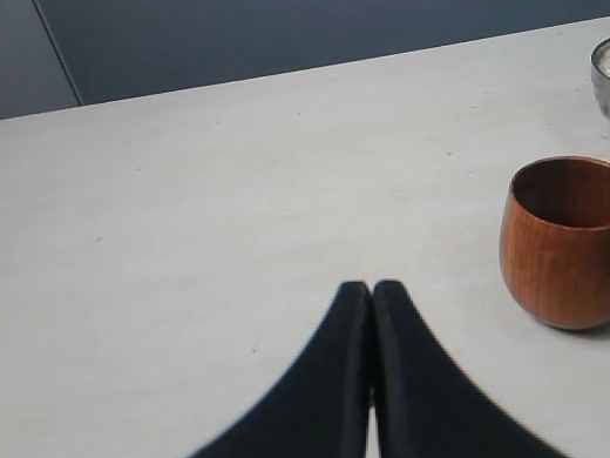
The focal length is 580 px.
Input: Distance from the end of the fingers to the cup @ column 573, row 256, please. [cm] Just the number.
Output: 19.2
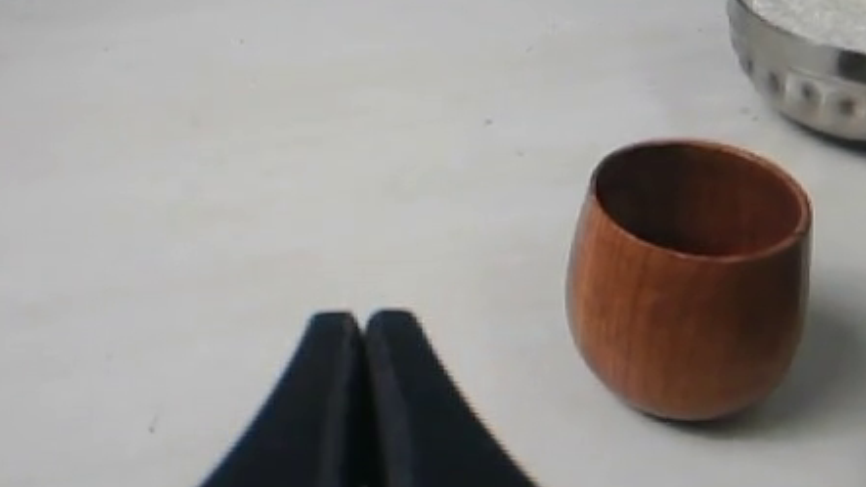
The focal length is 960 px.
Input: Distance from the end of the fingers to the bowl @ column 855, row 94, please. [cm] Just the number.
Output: 36.7
